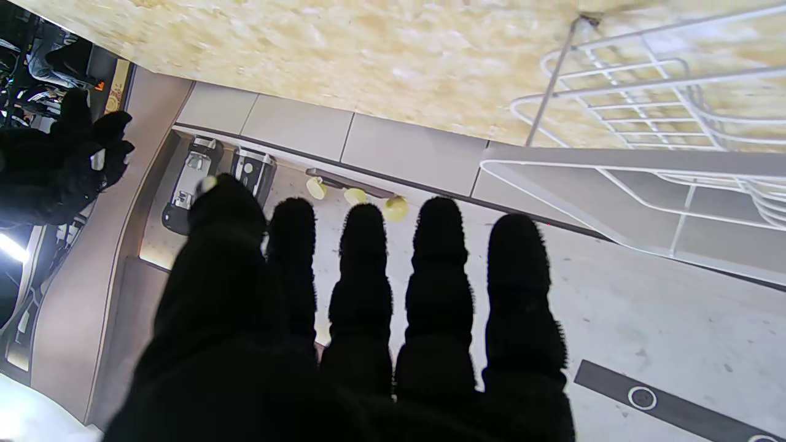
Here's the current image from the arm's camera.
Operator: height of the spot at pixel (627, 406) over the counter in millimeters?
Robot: about 296 mm
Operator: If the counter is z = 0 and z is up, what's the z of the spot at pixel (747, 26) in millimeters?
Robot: about 0 mm
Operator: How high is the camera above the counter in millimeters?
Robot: about 157 mm
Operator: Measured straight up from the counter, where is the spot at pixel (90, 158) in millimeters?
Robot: about 180 mm
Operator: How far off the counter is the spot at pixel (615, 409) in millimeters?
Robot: about 307 mm
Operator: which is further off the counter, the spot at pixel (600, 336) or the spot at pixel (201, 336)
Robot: the spot at pixel (600, 336)
